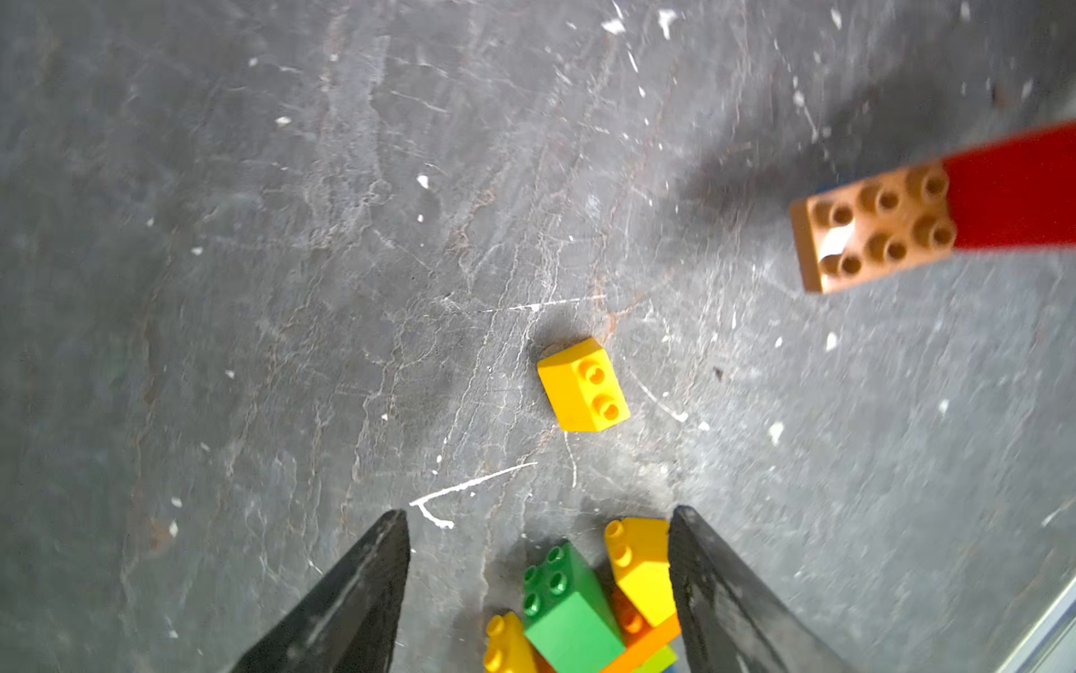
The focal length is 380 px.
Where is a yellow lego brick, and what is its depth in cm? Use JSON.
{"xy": [577, 374], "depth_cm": 16.4}
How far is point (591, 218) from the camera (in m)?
0.182
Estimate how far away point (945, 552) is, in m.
0.206
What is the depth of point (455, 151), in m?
0.177
